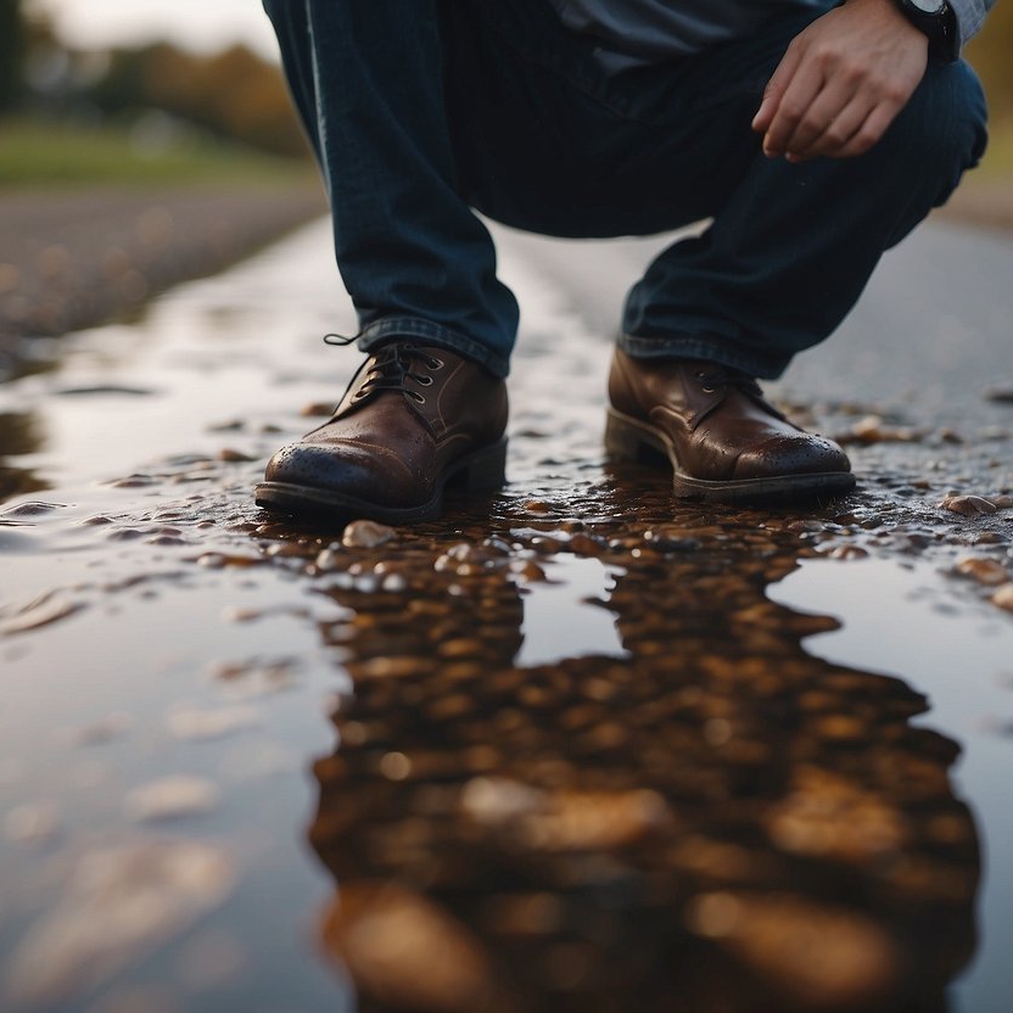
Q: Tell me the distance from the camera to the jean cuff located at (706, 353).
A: Approximately 1.62 m.
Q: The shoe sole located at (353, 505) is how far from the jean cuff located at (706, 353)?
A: Approximately 0.38 m.
